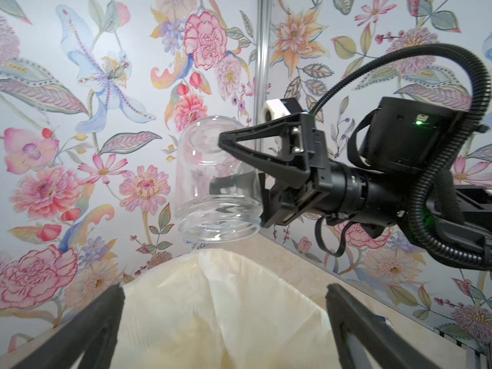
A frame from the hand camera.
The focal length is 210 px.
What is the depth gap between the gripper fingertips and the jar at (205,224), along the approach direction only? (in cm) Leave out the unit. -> 8.6
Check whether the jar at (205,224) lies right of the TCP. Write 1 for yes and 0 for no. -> 0
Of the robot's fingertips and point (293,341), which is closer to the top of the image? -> the robot's fingertips
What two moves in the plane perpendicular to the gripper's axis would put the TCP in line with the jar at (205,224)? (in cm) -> 1.8 to the left; 2.8 down
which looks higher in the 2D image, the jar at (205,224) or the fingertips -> the jar at (205,224)
